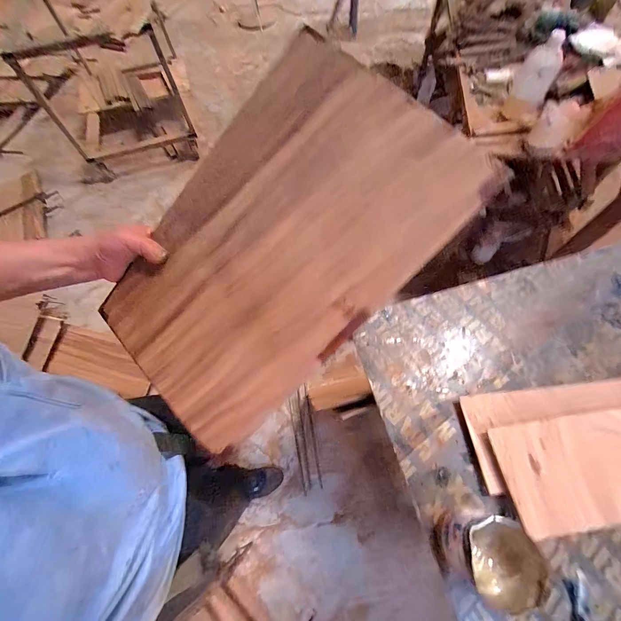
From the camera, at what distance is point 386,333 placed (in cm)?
56.6

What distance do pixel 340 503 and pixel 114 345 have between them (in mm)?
1159

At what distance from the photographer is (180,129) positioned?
173.3 centimetres

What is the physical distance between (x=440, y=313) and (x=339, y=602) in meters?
1.041

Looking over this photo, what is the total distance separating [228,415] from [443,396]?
0.366 metres

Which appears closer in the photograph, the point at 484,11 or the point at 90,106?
the point at 484,11

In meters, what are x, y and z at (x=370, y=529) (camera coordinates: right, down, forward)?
(0.216, 0.785, 1.038)

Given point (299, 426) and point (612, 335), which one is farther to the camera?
point (299, 426)

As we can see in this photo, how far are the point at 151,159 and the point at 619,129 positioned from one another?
6.724ft

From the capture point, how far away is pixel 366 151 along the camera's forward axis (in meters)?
0.310

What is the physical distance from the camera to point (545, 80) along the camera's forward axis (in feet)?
2.648

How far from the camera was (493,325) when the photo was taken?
1.832 ft

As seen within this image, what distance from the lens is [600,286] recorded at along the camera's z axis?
0.572 meters

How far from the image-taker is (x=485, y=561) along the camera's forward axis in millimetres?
372

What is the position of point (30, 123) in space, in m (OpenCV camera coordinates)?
(-1.776, -1.190, 1.837)

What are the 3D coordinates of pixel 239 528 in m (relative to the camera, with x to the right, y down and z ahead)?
(-0.257, 0.790, 1.050)

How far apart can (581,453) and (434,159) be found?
1.598 ft

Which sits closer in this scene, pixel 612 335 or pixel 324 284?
pixel 324 284

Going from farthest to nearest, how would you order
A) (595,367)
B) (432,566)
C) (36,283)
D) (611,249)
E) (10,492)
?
(432,566) > (611,249) > (595,367) > (36,283) > (10,492)

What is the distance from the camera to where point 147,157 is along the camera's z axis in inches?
66.36

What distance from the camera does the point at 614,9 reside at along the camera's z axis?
1.199 m

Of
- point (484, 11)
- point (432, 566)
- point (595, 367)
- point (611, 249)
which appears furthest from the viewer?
point (484, 11)

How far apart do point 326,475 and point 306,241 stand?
1054 millimetres
